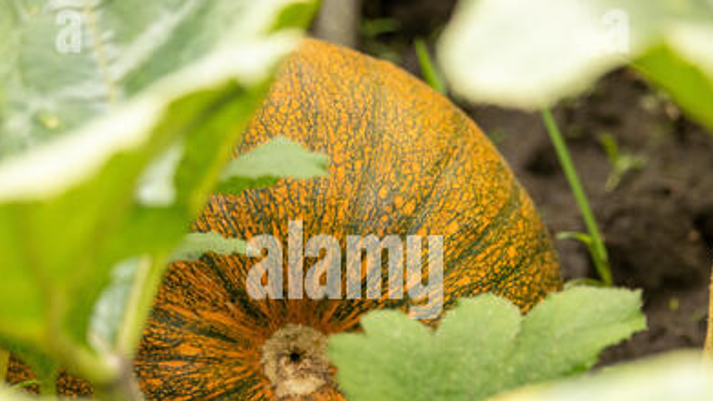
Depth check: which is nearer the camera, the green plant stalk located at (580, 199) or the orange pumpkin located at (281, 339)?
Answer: the orange pumpkin
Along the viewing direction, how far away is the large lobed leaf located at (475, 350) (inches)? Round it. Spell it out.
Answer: twenty-three inches
